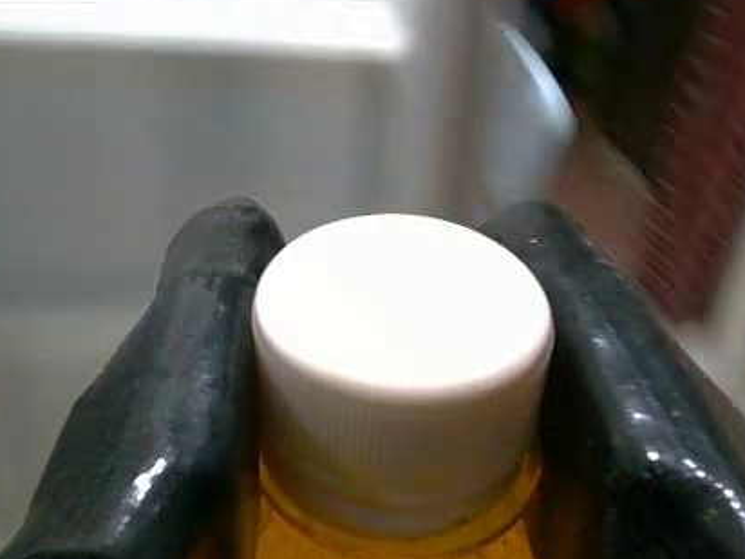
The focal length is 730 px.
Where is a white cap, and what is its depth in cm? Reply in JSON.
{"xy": [405, 330], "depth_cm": 6.5}
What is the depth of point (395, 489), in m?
0.066
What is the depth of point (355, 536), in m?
0.070
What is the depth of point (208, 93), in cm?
39.5
